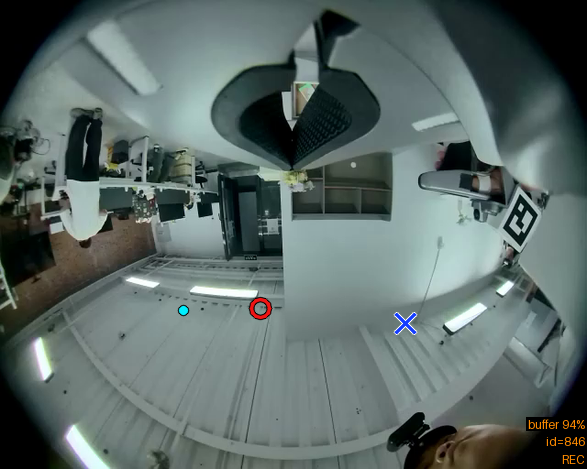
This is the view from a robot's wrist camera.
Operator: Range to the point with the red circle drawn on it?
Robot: Roughly 7 feet from the viewpoint.
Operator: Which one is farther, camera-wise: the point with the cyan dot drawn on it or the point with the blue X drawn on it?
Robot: It would be the point with the cyan dot drawn on it.
